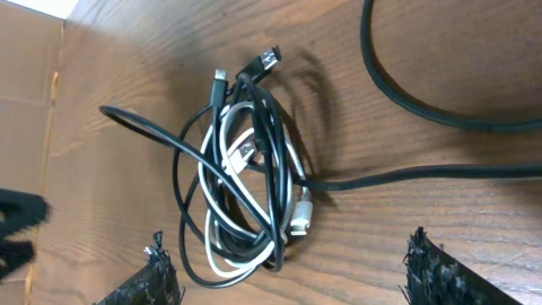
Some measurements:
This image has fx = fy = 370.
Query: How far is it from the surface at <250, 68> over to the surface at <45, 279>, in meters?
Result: 0.668 meters.
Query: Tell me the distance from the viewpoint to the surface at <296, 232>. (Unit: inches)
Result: 8.5 inches.
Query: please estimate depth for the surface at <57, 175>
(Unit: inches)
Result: 29.1 inches.
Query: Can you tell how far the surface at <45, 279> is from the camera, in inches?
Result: 27.6 inches.
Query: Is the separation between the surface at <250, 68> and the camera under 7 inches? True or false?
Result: False.
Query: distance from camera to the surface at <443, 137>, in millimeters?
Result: 165 millimeters.
